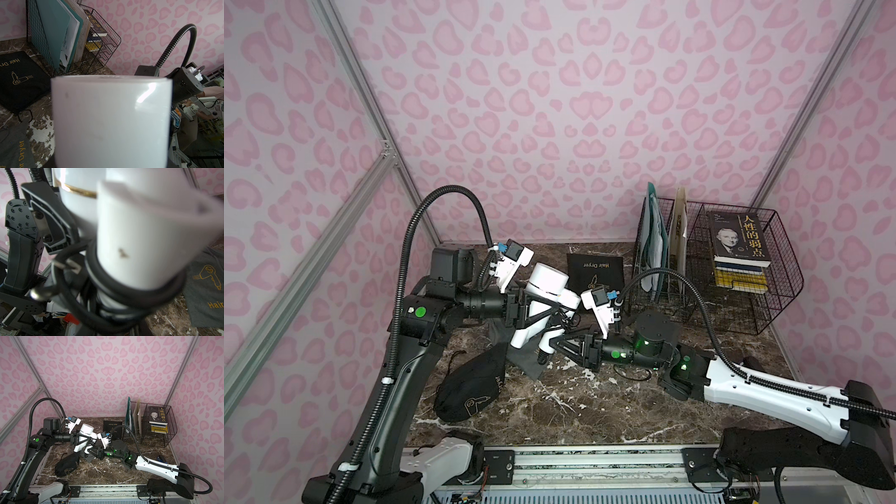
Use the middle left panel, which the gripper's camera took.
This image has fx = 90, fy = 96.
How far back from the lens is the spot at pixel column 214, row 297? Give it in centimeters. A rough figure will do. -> About 24 cm
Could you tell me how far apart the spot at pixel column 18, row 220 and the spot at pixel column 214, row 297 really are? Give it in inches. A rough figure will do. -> About 19 in
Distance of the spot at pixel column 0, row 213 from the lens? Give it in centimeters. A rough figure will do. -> About 46 cm
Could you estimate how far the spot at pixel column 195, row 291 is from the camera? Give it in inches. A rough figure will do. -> About 11 in
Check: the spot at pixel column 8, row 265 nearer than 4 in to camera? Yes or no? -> No
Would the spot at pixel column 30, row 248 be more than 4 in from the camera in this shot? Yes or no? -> Yes
